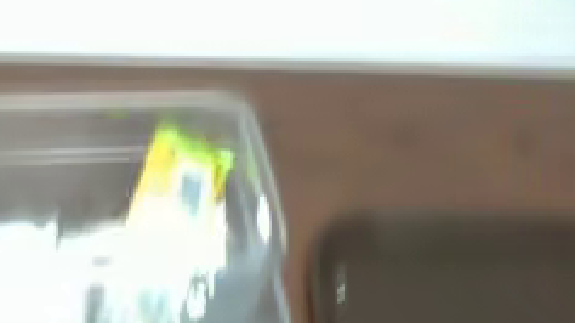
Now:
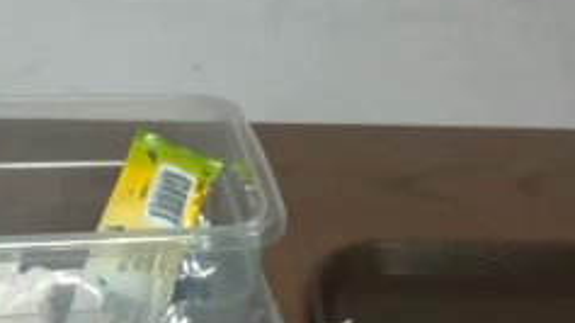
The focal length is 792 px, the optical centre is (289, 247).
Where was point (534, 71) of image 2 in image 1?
[540, 19]
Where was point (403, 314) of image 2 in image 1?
[392, 283]
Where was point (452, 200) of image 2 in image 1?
[447, 158]
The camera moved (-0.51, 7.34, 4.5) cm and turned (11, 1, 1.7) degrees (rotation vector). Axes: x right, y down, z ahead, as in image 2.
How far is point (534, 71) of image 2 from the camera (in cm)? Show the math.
Same point in image 1: (540, 19)
Lens distortion: small
With the camera's turn undone = (540, 19) rotated by (-11, -1, -1.7) degrees = (512, 171)
Parallax in y = 171 - 71 = 100 px
Pixels from centre = 171 - 247 = -76 px
Depth = (focal length × move down - pixels from centre × move ahead) / parallax = (792 × 7.34 - (-76) × 4.5) / 100 = (5813.28 - (-342)) / 100 = 6155.28 / 100 = 61.6 cm
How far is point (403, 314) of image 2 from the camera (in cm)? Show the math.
Same point in image 1: (392, 283)
Lens distortion: small
With the camera's turn undone = (392, 283) rotated by (-11, -1, -1.7) degrees = (384, 435)
Parallax in y = 435 - 314 = 121 px
Pixels from centre = 435 - 247 = 188 px
Depth = (focal length × move down - pixels from centre × move ahead) / parallax = (792 × 7.34 - 188 × 4.5) / 121 = (5813.28 - 846) / 121 = 4967.28 / 121 = 41.1 cm
